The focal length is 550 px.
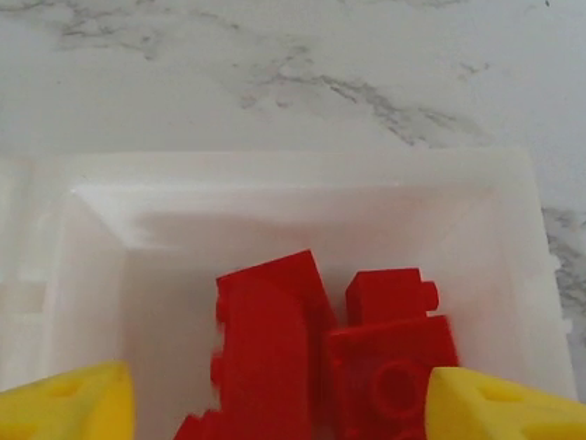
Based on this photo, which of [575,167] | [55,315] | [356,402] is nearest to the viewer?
[55,315]

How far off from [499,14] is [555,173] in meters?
0.078

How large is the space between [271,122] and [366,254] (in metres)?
0.075

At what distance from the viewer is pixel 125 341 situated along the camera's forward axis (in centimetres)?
17.9

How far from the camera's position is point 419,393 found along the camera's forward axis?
0.139m

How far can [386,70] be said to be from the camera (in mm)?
232

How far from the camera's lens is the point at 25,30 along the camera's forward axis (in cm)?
23.7

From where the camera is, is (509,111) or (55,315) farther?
(509,111)

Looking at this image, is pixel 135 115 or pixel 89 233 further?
pixel 135 115

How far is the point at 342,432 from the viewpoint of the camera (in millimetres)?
139

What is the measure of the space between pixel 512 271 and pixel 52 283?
0.339 feet

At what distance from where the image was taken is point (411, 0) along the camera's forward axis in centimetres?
24.4

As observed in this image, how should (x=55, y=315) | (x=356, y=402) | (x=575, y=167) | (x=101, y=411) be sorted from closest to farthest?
1. (x=101, y=411)
2. (x=55, y=315)
3. (x=356, y=402)
4. (x=575, y=167)

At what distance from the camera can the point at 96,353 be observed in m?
0.149

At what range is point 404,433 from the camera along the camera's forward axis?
0.134m

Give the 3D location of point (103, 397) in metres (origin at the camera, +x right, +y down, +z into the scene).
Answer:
(-0.027, 0.025, 0.080)

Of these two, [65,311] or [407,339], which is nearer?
[65,311]

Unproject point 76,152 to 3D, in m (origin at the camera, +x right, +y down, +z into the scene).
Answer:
(-0.087, -0.027, 0.218)

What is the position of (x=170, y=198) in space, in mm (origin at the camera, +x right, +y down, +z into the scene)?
(-30, -5, 134)

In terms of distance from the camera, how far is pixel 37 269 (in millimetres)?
122

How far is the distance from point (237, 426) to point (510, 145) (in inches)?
6.04

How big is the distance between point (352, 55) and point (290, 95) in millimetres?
33

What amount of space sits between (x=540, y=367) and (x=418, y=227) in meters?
0.048
